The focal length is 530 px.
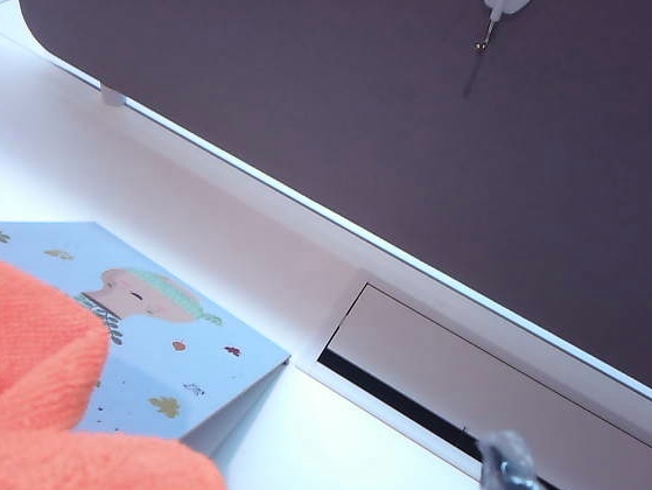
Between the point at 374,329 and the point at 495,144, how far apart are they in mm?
174

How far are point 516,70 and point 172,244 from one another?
0.294m

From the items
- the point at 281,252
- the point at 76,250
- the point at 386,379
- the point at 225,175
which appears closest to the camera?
the point at 76,250

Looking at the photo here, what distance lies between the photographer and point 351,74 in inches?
15.19

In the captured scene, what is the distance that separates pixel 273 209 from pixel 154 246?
11.5cm

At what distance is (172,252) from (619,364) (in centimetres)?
38.0

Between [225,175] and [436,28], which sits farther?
[225,175]

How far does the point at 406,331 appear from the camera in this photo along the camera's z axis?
44.3cm

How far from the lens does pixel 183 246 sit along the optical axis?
449mm

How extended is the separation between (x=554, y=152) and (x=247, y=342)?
0.806 ft

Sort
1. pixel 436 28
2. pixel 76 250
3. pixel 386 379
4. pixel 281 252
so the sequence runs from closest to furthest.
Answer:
pixel 436 28, pixel 76 250, pixel 386 379, pixel 281 252

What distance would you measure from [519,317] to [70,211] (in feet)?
1.306

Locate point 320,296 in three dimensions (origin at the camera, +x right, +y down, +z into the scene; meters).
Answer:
(-0.005, 0.044, 0.447)

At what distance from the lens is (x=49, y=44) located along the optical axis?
0.524m

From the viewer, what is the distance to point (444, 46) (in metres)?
0.342

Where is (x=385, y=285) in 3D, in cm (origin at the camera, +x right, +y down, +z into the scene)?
(5.3, 3.6, 47.0)

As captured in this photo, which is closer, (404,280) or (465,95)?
(465,95)

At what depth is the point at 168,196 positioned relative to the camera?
481mm

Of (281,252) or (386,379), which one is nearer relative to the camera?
(386,379)

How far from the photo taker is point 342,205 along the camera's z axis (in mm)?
473

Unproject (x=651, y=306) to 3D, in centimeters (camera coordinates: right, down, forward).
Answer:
(23.7, 4.5, 38.7)

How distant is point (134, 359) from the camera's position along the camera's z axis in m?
0.279

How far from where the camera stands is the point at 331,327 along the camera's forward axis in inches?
16.90
